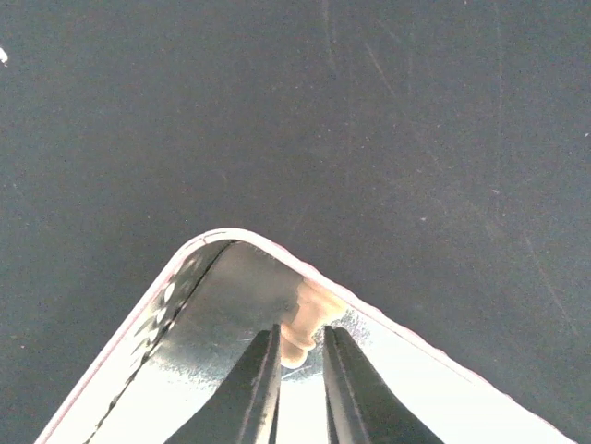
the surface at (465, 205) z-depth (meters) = 0.13
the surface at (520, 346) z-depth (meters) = 0.12
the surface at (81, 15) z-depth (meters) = 0.13
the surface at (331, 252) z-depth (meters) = 0.12
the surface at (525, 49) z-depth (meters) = 0.13
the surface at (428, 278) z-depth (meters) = 0.12
